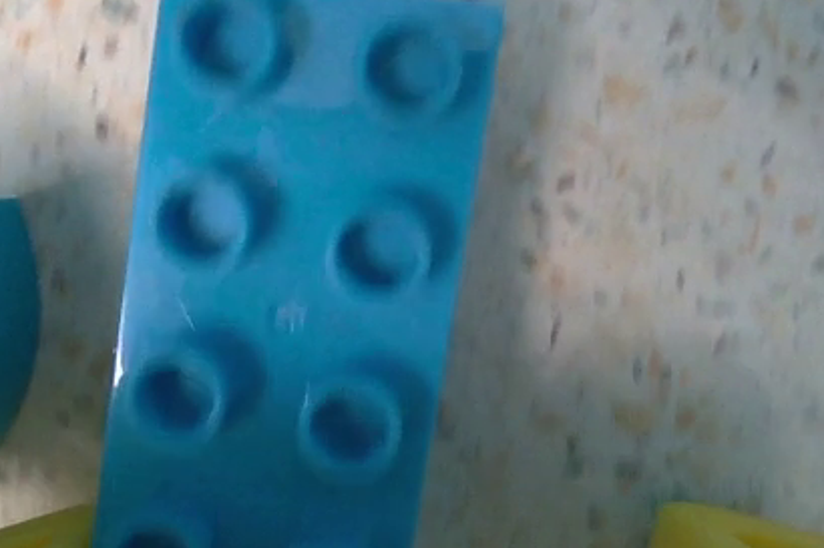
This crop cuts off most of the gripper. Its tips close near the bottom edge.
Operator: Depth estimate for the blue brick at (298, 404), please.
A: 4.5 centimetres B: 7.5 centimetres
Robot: B
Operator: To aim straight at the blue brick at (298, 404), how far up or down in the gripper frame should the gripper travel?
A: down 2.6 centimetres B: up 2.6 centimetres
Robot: B
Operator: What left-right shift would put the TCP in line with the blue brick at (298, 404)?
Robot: Left 0.9 centimetres.
